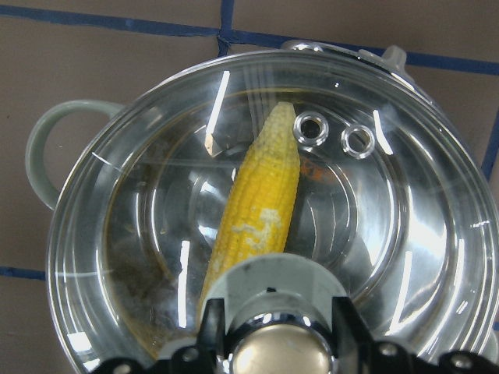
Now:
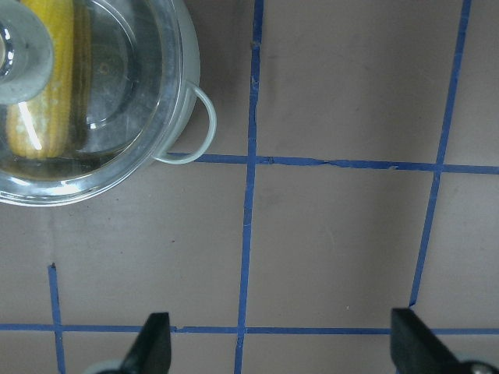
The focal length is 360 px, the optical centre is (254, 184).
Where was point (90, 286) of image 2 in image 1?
out of view
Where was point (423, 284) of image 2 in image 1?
out of view
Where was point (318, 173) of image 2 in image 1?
out of view
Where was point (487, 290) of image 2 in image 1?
out of view
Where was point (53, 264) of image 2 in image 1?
out of view
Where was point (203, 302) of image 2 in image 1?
out of view
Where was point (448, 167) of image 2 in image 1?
out of view
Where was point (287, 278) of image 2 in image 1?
out of view
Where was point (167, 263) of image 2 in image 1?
out of view
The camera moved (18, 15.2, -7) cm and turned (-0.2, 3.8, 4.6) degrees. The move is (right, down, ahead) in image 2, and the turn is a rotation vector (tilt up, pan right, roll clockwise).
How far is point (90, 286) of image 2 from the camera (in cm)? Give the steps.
Same point in image 1: out of view, so can't triangulate
Depth ≈ 47.3 cm
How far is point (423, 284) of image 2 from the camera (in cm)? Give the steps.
Same point in image 1: out of view, so can't triangulate
Depth ≈ 50.0 cm
